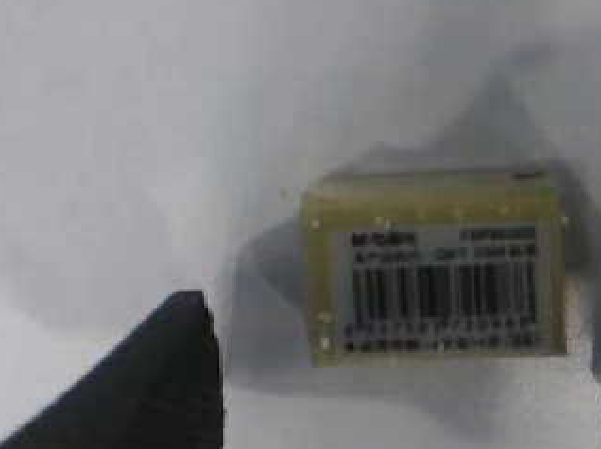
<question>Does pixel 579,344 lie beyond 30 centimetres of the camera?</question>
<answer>No</answer>
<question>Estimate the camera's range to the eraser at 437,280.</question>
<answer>Approx. 11.2 centimetres</answer>
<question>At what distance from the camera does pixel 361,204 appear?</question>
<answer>Approx. 11.1 centimetres</answer>
